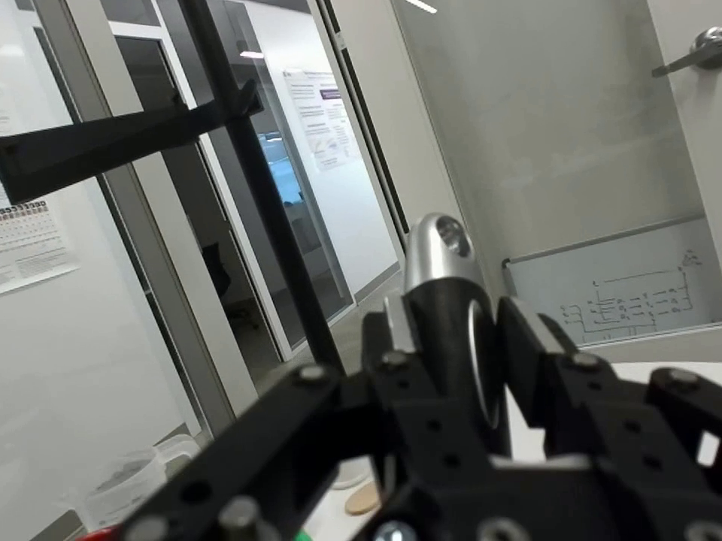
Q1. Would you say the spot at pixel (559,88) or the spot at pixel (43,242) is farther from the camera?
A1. The spot at pixel (43,242).

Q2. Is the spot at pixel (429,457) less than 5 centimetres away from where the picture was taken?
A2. No.

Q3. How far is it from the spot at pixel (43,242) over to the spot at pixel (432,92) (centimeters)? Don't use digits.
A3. One hundred seventy-four centimetres.

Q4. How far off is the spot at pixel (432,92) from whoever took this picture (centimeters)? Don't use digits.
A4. One hundred sixty-four centimetres.

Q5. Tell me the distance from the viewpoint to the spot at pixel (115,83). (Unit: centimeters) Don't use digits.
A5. Eighty-one centimetres.

